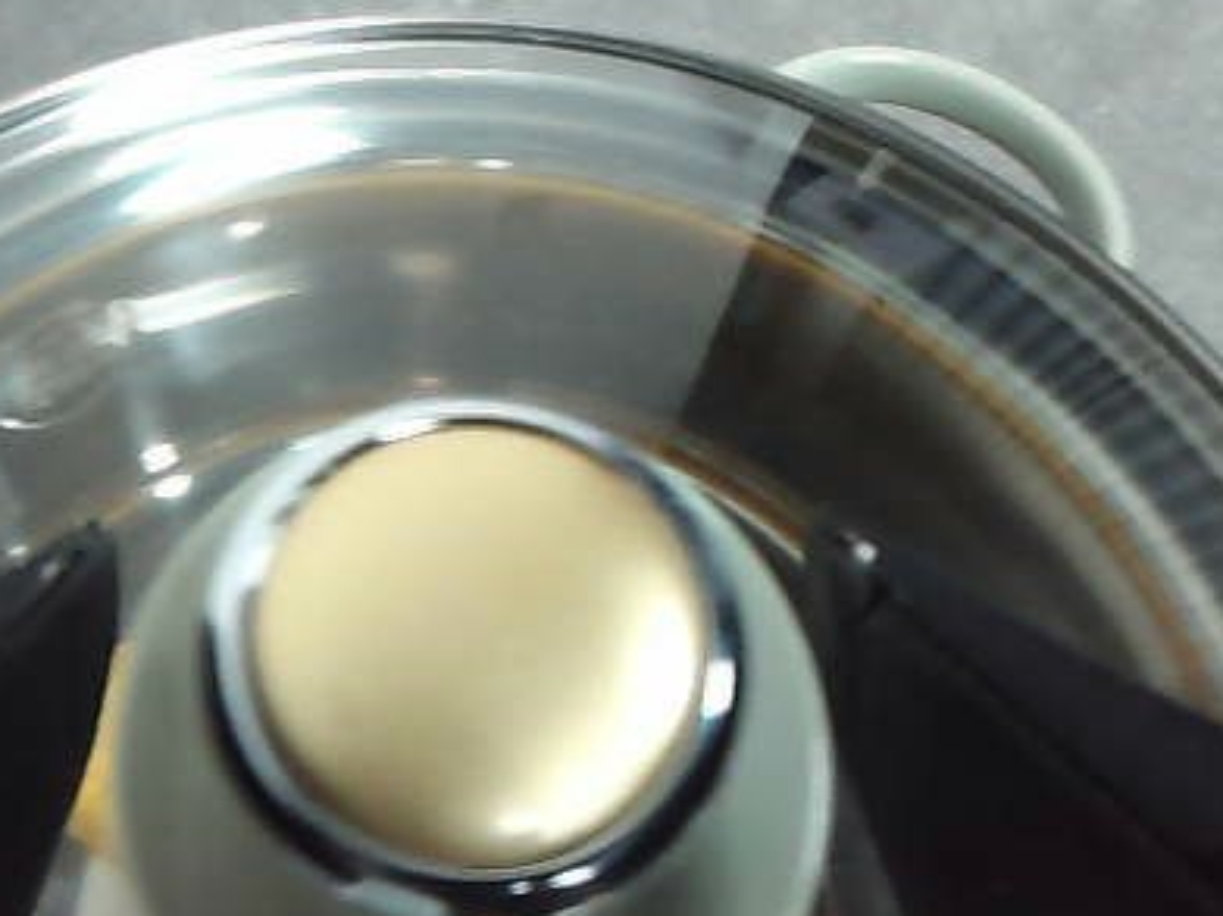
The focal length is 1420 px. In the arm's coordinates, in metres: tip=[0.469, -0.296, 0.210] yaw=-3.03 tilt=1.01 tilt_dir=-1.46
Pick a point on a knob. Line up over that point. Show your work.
Knob: pixel (477, 692)
Going straight down, the gripper lands at: (460, 564)
Gap right in the picture: about 0.001 m
Gap up in the picture: about -0.015 m
Picture right, in the arm's axes = (cos(yaw), sin(yaw)) = (cos(-3.03), sin(-3.03)) = (-0.994, -0.111)
Picture up, in the arm's axes = (-sin(yaw), cos(yaw)) = (0.111, -0.994)
Move = gap right * picture right + gap up * picture up = 0.001 * (-0.994, -0.111) + (-0.015) * (0.111, -0.994) = (-0.003, 0.015) m
Target = tip + move = (0.469, -0.296) + (-0.003, 0.015) = (0.466, -0.281) m
Distance to move = sqrt((-0.003)^2 + 0.015^2) = 0.015 m
Already lined up (within 0.02 m)? 0.015 < 0.02, so yes
